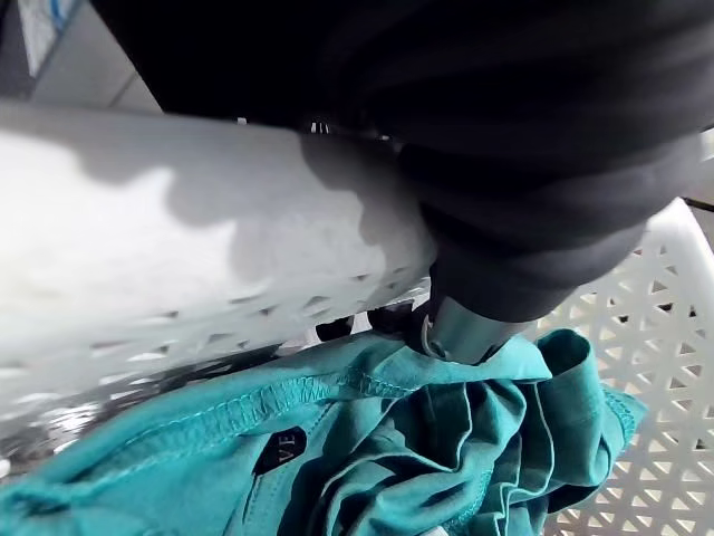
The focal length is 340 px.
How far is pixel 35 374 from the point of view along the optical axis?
2.38 inches

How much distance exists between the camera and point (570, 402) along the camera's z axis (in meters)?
0.137

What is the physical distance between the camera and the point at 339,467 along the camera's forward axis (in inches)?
4.24

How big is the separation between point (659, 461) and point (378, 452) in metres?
0.175

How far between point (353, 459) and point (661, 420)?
0.175m

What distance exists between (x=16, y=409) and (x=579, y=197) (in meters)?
0.117

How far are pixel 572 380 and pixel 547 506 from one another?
61mm

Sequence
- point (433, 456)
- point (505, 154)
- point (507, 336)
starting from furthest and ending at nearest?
point (433, 456), point (507, 336), point (505, 154)

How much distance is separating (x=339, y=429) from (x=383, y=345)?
3.0 centimetres

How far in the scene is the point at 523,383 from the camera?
0.452 ft

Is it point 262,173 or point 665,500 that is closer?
point 262,173

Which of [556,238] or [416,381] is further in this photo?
[416,381]

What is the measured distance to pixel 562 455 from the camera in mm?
138

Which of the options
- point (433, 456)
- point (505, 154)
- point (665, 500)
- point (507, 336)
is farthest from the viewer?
point (665, 500)

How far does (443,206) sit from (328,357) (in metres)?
0.058

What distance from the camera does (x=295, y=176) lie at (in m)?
0.061

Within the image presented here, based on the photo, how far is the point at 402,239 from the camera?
2.93 inches

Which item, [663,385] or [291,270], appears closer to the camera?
[291,270]

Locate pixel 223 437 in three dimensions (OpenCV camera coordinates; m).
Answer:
(-0.038, 0.043, 0.092)

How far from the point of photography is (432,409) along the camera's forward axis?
0.123 meters

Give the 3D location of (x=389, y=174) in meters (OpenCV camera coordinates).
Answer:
(0.005, -0.022, 0.071)

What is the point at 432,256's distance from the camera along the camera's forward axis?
0.080 m

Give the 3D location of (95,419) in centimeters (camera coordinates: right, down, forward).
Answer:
(-7.9, 4.1, 9.9)
